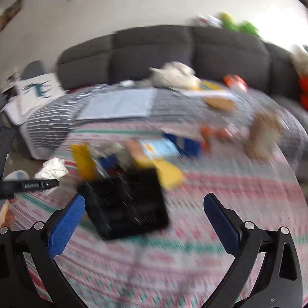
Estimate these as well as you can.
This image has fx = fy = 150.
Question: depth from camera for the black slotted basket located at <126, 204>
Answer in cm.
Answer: 19.9 cm

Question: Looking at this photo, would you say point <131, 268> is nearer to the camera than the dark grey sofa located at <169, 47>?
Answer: Yes

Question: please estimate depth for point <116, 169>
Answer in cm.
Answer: 27.1 cm

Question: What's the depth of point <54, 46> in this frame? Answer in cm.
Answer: 93.7 cm

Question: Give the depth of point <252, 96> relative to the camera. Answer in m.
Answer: 0.583 m

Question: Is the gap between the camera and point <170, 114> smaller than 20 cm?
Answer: No

